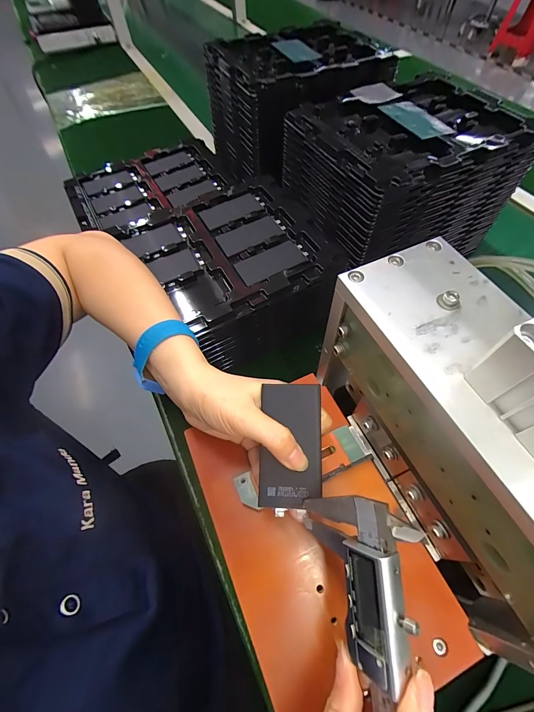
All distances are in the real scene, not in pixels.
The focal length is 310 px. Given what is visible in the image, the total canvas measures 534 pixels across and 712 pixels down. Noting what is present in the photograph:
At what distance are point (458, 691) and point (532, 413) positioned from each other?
294mm

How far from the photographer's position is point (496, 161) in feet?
1.24

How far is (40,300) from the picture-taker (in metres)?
0.28

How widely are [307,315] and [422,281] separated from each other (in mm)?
203

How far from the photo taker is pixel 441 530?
210 millimetres

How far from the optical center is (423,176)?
34.8 centimetres

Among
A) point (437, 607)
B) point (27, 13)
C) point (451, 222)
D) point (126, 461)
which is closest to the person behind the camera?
point (437, 607)

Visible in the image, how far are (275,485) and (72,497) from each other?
5.83 inches

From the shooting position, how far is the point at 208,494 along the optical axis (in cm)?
26.4

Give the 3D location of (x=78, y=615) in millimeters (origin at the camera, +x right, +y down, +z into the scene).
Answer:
(-122, 168, 204)

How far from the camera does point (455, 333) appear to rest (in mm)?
172

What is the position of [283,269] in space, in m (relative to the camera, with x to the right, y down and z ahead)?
(0.020, -0.105, 0.383)

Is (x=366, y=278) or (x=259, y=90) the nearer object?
(x=366, y=278)

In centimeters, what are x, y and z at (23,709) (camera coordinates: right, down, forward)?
(-12.8, 18.5, 16.5)

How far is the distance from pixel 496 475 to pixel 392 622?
0.283 feet

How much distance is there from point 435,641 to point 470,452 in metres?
0.16

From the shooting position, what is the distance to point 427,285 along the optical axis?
19.0cm

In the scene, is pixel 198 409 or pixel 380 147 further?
pixel 380 147

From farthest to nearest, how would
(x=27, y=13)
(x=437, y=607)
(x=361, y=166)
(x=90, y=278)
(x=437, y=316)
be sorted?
(x=27, y=13)
(x=361, y=166)
(x=90, y=278)
(x=437, y=607)
(x=437, y=316)

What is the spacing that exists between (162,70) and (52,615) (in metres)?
1.84

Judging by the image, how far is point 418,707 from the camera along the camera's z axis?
139 millimetres

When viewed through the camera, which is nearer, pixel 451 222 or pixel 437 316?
pixel 437 316

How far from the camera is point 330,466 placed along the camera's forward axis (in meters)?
0.26
